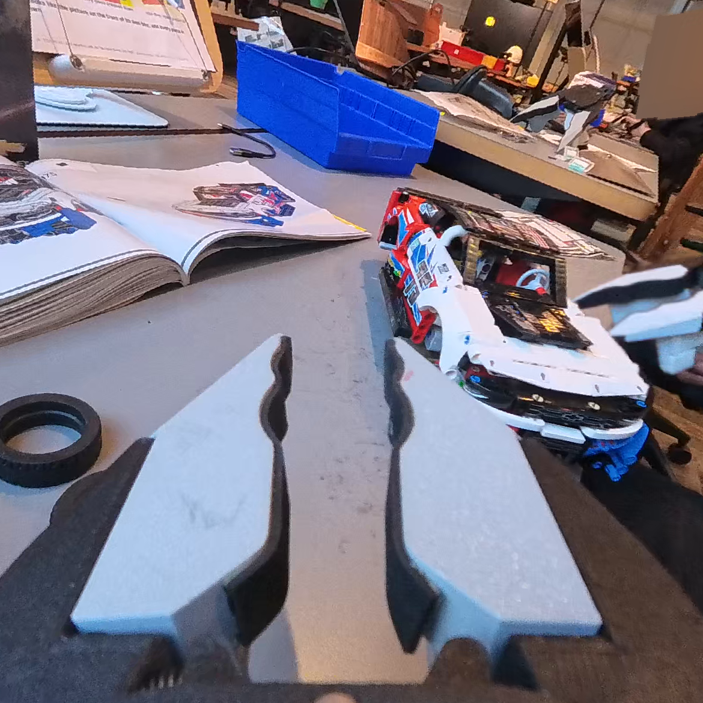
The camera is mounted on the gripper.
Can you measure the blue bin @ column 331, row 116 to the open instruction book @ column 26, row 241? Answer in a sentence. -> I get 0.506 m.
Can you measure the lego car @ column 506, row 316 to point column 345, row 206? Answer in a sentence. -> I get 0.371 m.
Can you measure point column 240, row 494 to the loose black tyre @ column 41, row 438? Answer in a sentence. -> I get 0.170 m.
